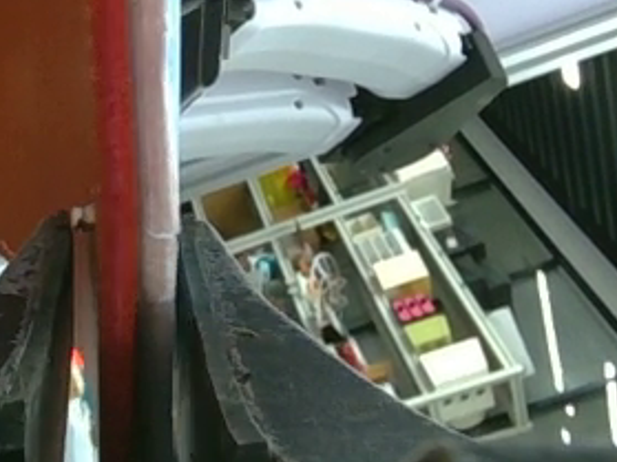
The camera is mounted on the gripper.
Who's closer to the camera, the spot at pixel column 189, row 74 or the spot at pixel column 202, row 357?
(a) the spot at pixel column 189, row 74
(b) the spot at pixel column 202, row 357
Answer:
b
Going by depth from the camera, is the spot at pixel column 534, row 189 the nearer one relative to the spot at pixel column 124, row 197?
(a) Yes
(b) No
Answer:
b
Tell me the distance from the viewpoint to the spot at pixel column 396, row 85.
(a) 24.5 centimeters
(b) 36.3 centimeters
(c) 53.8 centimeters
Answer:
c
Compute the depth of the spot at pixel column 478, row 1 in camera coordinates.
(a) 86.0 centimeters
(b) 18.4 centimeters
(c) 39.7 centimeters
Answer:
a
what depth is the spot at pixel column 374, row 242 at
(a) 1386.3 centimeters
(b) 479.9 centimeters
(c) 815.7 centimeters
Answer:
b
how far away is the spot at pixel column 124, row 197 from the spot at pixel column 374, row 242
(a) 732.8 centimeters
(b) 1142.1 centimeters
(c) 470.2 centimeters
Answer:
c
